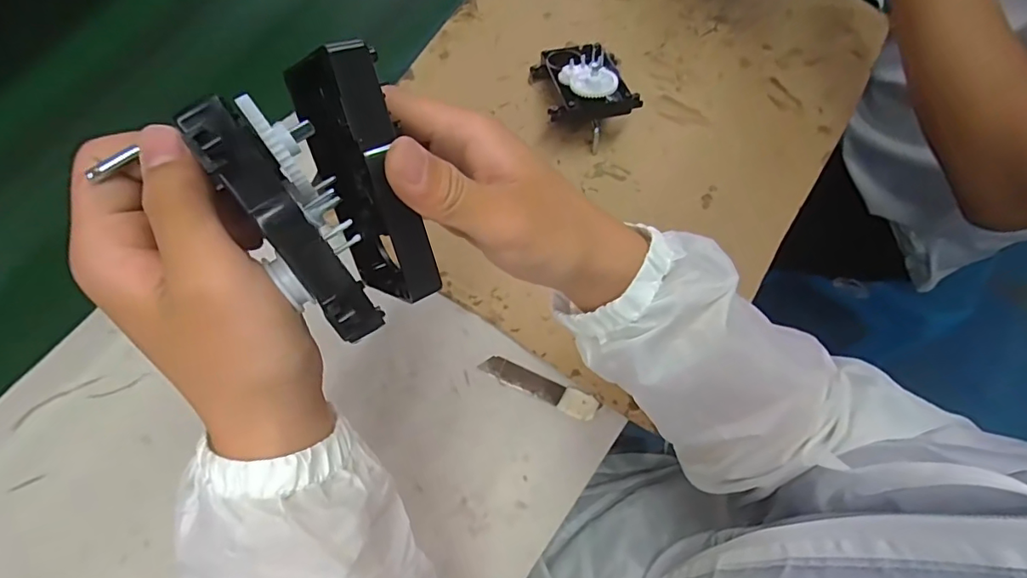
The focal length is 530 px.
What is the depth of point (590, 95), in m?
0.46
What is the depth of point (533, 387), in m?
0.42
